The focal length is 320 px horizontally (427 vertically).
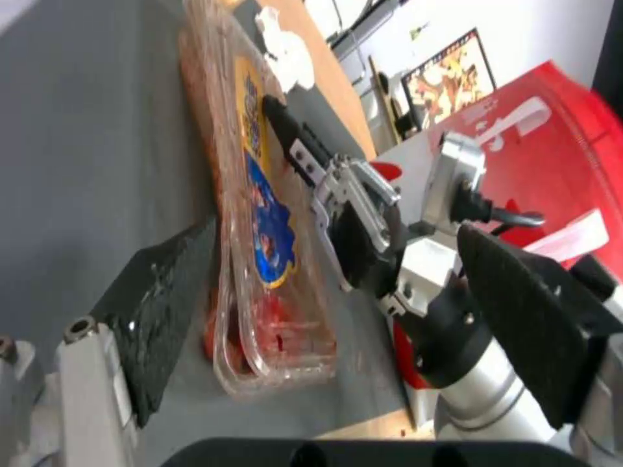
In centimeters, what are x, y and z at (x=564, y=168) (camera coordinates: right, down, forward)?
(23.8, -4.6, 29.2)

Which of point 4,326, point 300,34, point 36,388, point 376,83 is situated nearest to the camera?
point 36,388

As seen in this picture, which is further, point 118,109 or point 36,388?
point 118,109

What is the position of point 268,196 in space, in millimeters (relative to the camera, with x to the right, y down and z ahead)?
(-26, -18, 197)

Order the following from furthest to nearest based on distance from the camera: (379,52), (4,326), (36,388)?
(379,52) → (4,326) → (36,388)

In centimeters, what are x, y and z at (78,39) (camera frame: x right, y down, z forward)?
(-11.6, -7.3, 15.5)

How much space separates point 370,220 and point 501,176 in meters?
0.217

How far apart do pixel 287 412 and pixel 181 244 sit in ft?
0.448

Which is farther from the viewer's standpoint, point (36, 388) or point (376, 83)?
point (376, 83)

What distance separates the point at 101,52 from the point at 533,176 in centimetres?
36.2

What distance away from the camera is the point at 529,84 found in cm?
34.4

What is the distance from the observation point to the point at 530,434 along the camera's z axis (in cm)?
19.4

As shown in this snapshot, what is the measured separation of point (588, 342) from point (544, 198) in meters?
0.287

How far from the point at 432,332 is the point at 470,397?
39 millimetres

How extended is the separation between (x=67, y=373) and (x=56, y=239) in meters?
0.075

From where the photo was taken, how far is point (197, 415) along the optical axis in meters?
0.147

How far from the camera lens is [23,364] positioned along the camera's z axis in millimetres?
70

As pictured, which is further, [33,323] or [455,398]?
[455,398]

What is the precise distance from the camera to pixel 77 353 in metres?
0.067

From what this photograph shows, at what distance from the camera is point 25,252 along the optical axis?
0.357 ft

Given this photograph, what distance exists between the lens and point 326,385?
0.847 ft

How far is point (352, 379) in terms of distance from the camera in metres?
0.302

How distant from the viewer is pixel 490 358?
192mm
